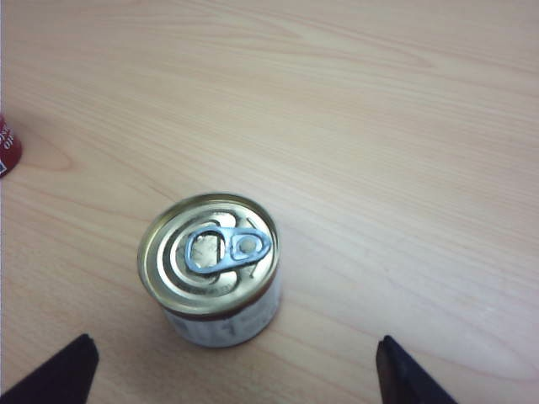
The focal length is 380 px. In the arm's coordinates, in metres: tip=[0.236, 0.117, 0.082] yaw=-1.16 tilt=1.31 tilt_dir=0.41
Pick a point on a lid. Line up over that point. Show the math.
Lid: pixel (208, 252)
Spot straight below the gripper: below the picture
Offset right in the picture ≈ -0.017 m
Offset up in the picture ≈ 0.047 m
Picture right, in the arm's axes = (cos(yaw), sin(yaw)) = (cos(-1.16), sin(-1.16)) = (0.399, -0.917)
Picture up, in the arm's axes = (-sin(yaw), cos(yaw)) = (0.917, 0.399)
Move = offset right × picture right + offset up × picture up = -0.017 × (0.399, -0.917) + 0.047 × (0.917, 0.399) = (0.036, 0.034) m
New position = tip + move = (0.236, 0.117) + (0.036, 0.034) = (0.272, 0.151) m
Length of the move = √(0.036² + 0.034²) = 0.050 m
Lined up before moving (within 0.02 m)? 0.050 ≥ 0.02, so no
